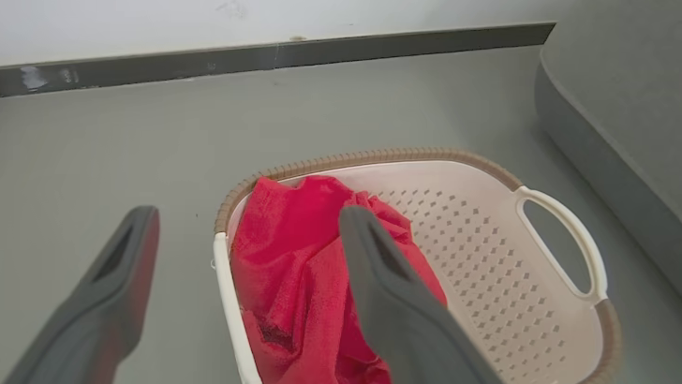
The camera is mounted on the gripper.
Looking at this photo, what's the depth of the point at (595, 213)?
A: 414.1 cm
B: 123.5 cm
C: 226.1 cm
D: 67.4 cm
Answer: D
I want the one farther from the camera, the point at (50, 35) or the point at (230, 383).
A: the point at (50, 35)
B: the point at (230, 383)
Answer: A
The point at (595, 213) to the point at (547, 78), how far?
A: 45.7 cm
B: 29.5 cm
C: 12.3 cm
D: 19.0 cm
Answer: D
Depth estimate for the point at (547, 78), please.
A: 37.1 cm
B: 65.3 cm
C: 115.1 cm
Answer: B
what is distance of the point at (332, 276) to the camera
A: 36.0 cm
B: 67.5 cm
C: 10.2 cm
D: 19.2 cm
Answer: A
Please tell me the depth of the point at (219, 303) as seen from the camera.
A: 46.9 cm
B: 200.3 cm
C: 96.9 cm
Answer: A
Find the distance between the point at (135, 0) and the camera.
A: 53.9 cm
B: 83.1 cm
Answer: A
